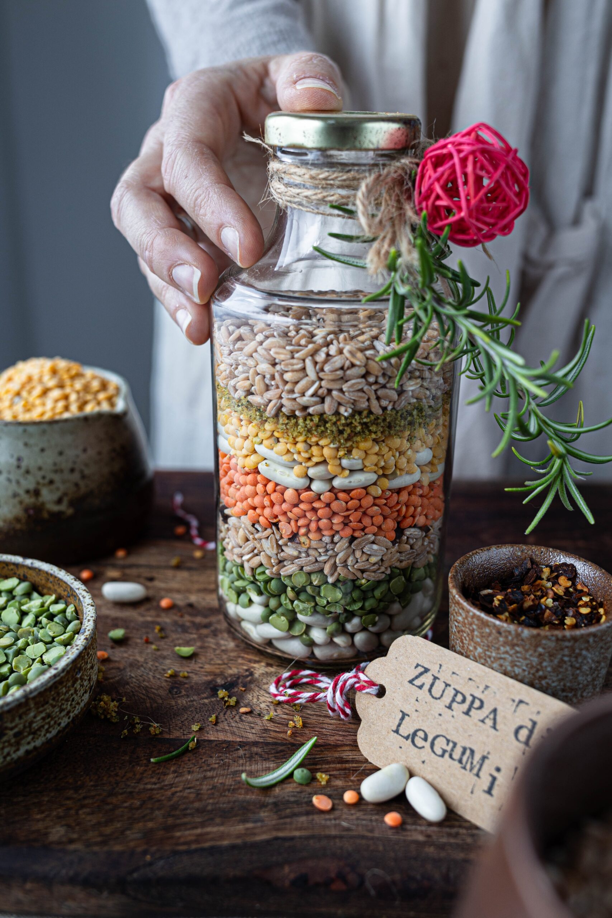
**In the actual world, the glass jar near (327,424) is how far from the kraft paper gift tag near (453,724), in centimetres? Tell me briefly.**
11.1 cm

**How far are the gold metal lid near (342,130) and point (452,682) from each other, in centimetres? Tell me briefly.**
I'd say 18.8 cm.

**What is the distance between point (454,757) and point (213,108), measured point to point, in centimetres? Tell me briefly.**
I'd say 29.1 cm.

